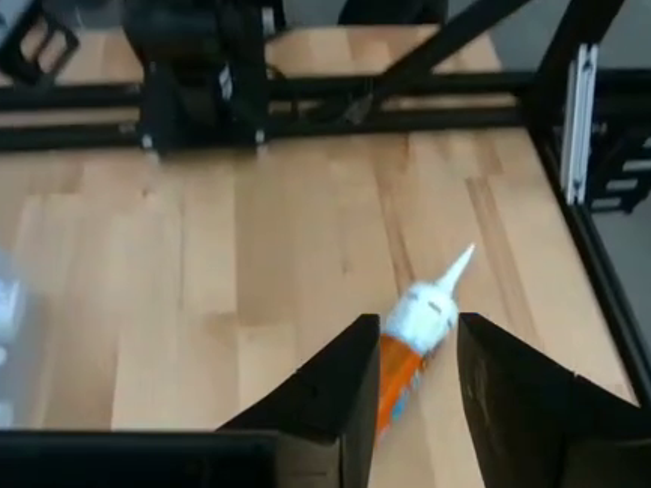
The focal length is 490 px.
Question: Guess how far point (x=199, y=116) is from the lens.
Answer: around 49.5 cm

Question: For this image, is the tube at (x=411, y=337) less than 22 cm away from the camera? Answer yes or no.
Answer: no

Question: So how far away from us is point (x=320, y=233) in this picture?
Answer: around 48.1 cm

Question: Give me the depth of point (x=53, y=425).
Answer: around 38.8 cm

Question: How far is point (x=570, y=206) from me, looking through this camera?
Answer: around 50.5 cm

